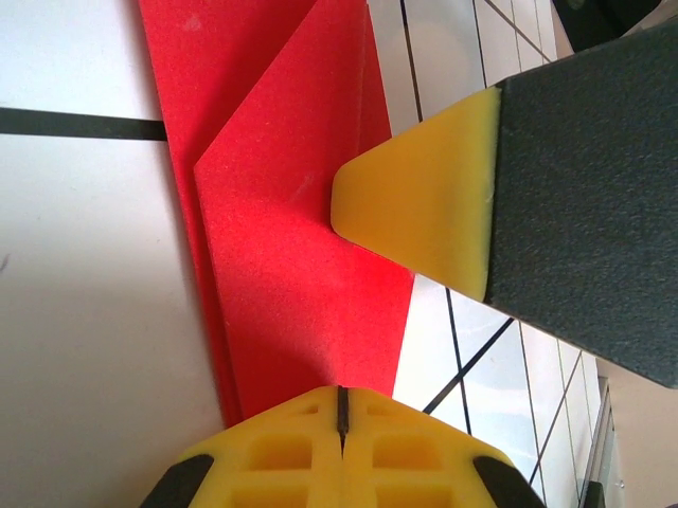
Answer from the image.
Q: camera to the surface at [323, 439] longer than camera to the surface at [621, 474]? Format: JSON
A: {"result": false}
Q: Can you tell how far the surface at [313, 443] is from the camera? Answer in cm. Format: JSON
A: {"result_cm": 6.9}
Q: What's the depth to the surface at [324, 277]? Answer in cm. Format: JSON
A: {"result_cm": 10.9}
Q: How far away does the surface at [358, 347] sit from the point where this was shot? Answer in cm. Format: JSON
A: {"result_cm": 12.0}
